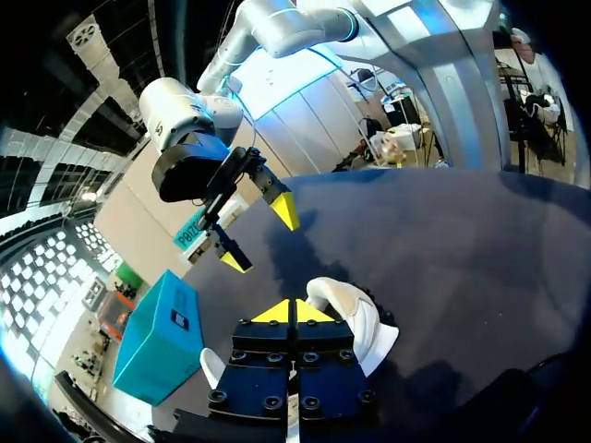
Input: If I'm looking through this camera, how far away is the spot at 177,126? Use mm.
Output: 202
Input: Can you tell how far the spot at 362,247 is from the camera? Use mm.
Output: 329
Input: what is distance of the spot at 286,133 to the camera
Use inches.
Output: 83.0
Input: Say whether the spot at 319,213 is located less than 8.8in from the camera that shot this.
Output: No
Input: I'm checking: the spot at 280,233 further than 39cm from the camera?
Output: Yes
